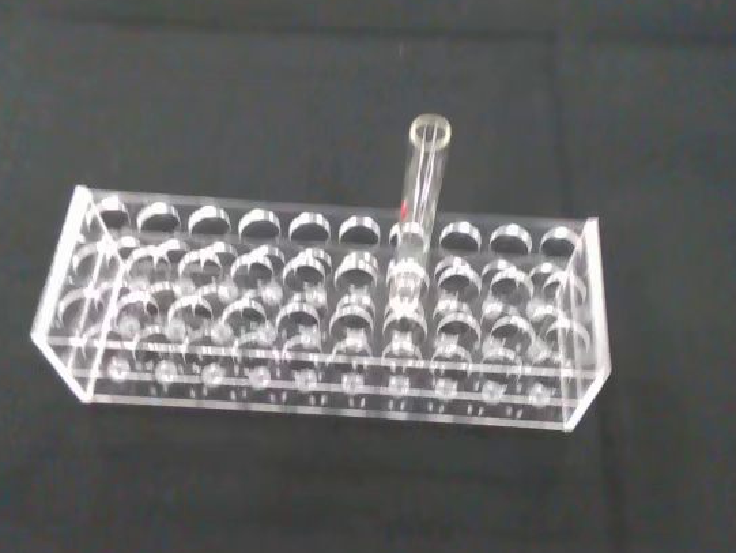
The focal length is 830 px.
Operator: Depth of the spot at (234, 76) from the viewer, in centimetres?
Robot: 53.7 centimetres.
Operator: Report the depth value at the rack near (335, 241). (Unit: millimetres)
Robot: It's 395 millimetres away.
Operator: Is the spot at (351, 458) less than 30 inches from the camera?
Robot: Yes.
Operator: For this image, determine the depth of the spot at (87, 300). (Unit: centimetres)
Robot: Approximately 39.6 centimetres.
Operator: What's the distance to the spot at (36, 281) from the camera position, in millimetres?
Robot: 458 millimetres from the camera.
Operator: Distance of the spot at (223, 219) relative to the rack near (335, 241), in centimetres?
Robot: That's roughly 5.5 centimetres.
